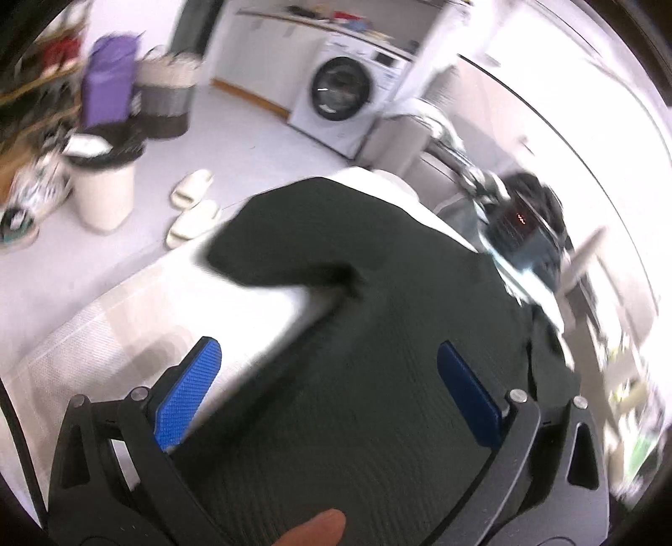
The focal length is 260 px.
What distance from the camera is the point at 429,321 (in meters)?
0.275

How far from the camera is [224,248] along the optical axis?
226 millimetres

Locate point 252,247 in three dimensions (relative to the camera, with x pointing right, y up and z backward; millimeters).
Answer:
(-75, 20, -239)

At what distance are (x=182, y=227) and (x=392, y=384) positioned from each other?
0.958 metres

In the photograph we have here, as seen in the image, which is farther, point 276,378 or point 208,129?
point 208,129

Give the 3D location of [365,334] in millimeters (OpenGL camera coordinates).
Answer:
(30, -58, -225)

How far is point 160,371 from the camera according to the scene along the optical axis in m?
0.142

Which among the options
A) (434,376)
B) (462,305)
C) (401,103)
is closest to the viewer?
(434,376)

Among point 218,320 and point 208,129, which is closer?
point 218,320

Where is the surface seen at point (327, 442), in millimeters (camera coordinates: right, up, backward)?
(-3, -118, -148)

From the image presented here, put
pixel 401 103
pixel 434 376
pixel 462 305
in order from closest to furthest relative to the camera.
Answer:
1. pixel 434 376
2. pixel 462 305
3. pixel 401 103

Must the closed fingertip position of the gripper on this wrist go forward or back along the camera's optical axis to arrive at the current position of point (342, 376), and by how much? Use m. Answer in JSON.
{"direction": "forward", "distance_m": 0.059}

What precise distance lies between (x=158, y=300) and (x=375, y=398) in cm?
18.9

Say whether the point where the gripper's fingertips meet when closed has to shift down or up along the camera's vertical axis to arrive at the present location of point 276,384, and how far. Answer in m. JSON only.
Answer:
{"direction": "down", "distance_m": 0.047}

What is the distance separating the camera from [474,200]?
1.385 m

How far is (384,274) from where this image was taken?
28.8 centimetres

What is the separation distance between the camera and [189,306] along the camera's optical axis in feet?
0.606

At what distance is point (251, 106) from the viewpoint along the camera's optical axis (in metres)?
2.198

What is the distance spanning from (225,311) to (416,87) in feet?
6.620

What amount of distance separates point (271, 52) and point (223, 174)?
5.396 feet

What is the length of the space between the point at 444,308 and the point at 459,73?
235.0cm

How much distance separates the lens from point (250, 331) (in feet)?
0.651

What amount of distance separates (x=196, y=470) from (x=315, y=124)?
241.3 cm

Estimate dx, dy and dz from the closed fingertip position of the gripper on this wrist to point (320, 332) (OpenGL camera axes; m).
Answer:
(-0.009, -0.018, -0.079)

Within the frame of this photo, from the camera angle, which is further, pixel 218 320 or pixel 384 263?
pixel 384 263

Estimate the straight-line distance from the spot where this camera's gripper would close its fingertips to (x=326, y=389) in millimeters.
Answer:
71

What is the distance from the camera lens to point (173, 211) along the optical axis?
3.191 ft
